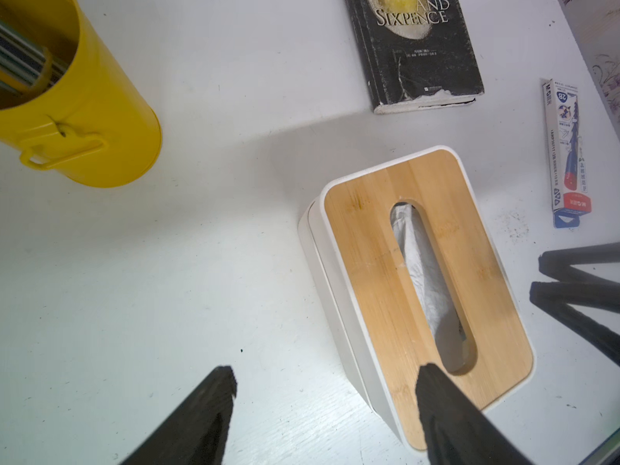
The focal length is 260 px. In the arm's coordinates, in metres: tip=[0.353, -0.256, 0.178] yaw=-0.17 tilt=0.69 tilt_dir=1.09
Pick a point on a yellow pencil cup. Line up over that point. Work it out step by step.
Yellow pencil cup: pixel (93, 121)
Spot straight below the gripper: (286, 317)
Gap right in the picture ≈ -0.132 m
Gap up in the picture ≈ 0.126 m
Picture right, in the arm's axes = (cos(yaw), sin(yaw)) = (cos(-0.17), sin(-0.17)) = (0.986, -0.169)
Picture up, in the arm's axes = (-sin(yaw), cos(yaw)) = (0.169, 0.986)
Move = gap right × picture right + gap up × picture up = -0.132 × (0.986, -0.169) + 0.126 × (0.169, 0.986) = (-0.109, 0.147) m
Goal = tip + move = (0.353, -0.256) + (-0.109, 0.147) = (0.244, -0.109) m
Length of the move = √((-0.109)² + 0.147²) = 0.183 m
Lined up already (within 0.02 m)? 0.183 ≥ 0.02, so no
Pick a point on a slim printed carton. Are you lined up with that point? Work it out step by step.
Slim printed carton: pixel (568, 153)
Spot straight below the gripper: (286, 317)
Gap right in the picture ≈ 0.380 m
Gap up in the picture ≈ 0.192 m
Picture right, in the arm's axes = (cos(yaw), sin(yaw)) = (cos(-0.17), sin(-0.17)) = (0.986, -0.169)
Picture up, in the arm's axes = (-sin(yaw), cos(yaw)) = (0.169, 0.986)
Move = gap right × picture right + gap up × picture up = 0.380 × (0.986, -0.169) + 0.192 × (0.169, 0.986) = (0.407, 0.125) m
Goal = tip + move = (0.353, -0.256) + (0.407, 0.125) = (0.760, -0.131) m
Length of the move = √(0.407² + 0.125²) = 0.426 m
Lined up (within 0.02 m)? 0.426 ≥ 0.02, so no
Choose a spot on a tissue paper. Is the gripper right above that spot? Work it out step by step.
Tissue paper: pixel (424, 273)
Spot straight below the gripper: (286, 317)
Gap right in the picture ≈ 0.105 m
Gap up in the picture ≈ 0.037 m
Picture right, in the arm's axes = (cos(yaw), sin(yaw)) = (cos(-0.17), sin(-0.17)) = (0.986, -0.169)
Picture up, in the arm's axes = (-sin(yaw), cos(yaw)) = (0.169, 0.986)
Move = gap right × picture right + gap up × picture up = 0.105 × (0.986, -0.169) + 0.037 × (0.169, 0.986) = (0.110, 0.019) m
Goal = tip + move = (0.353, -0.256) + (0.110, 0.019) = (0.463, -0.237) m
Length of the move = √(0.110² + 0.019²) = 0.112 m
Lined up (within 0.02 m)? 0.112 ≥ 0.02, so no
